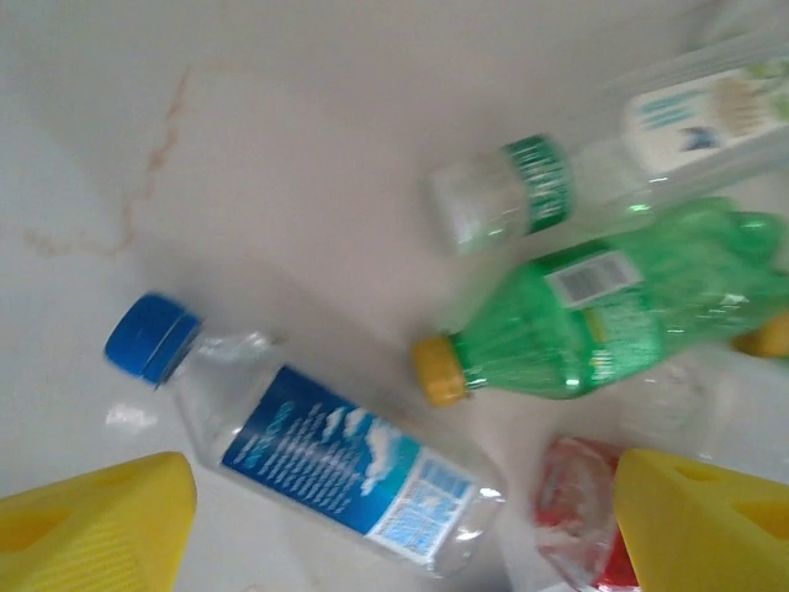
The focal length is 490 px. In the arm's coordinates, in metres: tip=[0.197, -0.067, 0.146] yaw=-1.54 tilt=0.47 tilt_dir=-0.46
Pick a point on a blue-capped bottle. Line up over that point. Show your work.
Blue-capped bottle: at (334, 474)
Where the gripper would land: (335, 363)
Error right in the image ~ -0.007 m
Error up in the image ~ -0.030 m
Image right, in the arm's axes = (cos(yaw), sin(yaw)) = (cos(-1.54), sin(-1.54)) = (0.031, -1.000)
Image up, in the arm's axes = (-sin(yaw), cos(yaw)) = (1.000, 0.031)
Move = error right * image right + error up * image up = -0.007 * (0.031, -1.000) + (-0.030) * (1.000, 0.031) = (-0.030, 0.006) m
Goal = tip + move = (0.197, -0.067) + (-0.030, 0.006) = (0.167, -0.061) m
Length of the move = sqrt((-0.030)**2 + 0.006**2) = 0.031 m
Lined up to begin with (within 0.02 m)? 0.031 >= 0.02, so no
